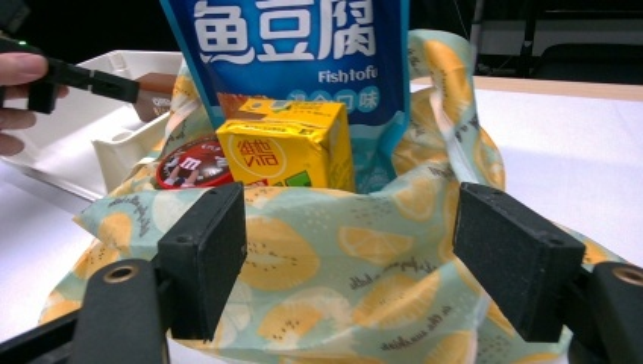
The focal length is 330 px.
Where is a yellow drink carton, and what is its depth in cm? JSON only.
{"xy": [288, 149], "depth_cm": 16.9}
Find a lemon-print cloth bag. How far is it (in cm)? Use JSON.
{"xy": [326, 266], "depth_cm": 14.7}
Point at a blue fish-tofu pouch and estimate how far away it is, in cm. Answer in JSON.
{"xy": [288, 46], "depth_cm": 19.7}
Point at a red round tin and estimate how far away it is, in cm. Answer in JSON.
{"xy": [193, 163], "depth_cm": 21.5}
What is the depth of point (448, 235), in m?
0.154
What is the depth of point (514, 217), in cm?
7.7
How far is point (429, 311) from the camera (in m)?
0.140
